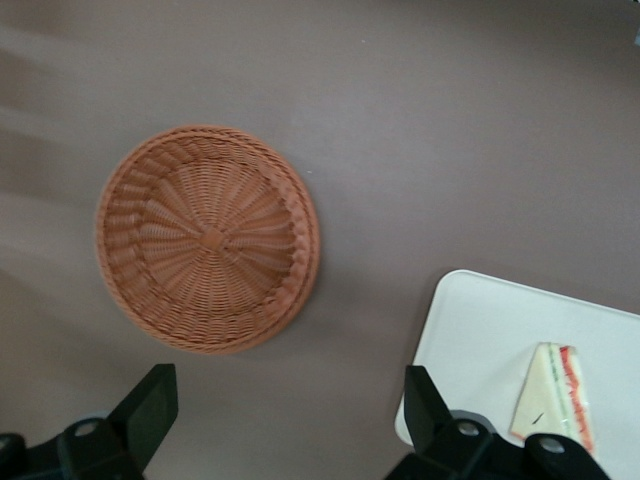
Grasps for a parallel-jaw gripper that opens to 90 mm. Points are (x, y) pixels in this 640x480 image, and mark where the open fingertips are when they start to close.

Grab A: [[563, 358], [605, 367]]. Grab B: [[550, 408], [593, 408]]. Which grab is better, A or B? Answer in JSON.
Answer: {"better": "B", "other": "misses"}

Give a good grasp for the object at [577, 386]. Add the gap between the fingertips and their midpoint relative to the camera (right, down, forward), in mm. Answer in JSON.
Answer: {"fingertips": [[552, 403], [590, 399]], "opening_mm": 51, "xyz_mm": [347, 218, 537]}

